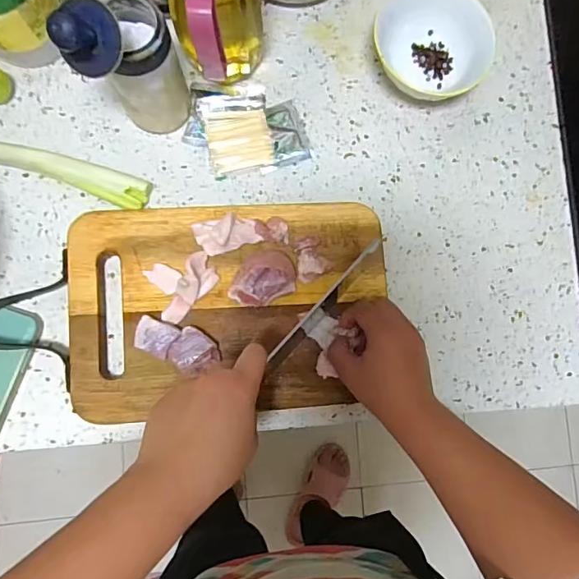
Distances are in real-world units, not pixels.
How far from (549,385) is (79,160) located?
0.529 metres

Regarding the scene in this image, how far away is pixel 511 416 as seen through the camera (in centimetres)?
119.5

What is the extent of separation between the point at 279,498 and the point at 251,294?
2.935 ft

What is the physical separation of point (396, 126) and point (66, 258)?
1.193 ft

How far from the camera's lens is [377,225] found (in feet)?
1.551

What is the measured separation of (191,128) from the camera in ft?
1.661

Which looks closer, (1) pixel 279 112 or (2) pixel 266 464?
(1) pixel 279 112

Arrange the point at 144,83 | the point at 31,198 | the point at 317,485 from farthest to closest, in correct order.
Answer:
the point at 317,485 → the point at 31,198 → the point at 144,83

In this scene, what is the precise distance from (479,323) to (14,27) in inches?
20.40

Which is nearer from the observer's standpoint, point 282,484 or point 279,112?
point 279,112

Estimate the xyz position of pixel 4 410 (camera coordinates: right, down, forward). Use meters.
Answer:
(-0.264, 0.114, 0.449)

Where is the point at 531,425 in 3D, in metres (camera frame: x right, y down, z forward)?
(0.666, 0.372, 1.189)

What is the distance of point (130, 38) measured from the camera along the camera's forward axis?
0.441 metres

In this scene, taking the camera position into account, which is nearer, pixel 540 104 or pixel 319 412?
pixel 319 412

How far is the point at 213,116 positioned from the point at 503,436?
3.649 ft

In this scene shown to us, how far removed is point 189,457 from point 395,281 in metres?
0.284

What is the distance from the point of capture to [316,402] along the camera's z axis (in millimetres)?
439

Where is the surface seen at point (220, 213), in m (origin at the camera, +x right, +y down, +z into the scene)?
(-0.065, -0.072, 0.468)

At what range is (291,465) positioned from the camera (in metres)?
1.170

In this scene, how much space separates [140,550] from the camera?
260 millimetres

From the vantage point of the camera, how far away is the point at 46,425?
450mm

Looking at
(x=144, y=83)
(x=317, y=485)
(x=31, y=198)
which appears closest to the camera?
(x=144, y=83)

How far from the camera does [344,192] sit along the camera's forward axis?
50.2cm
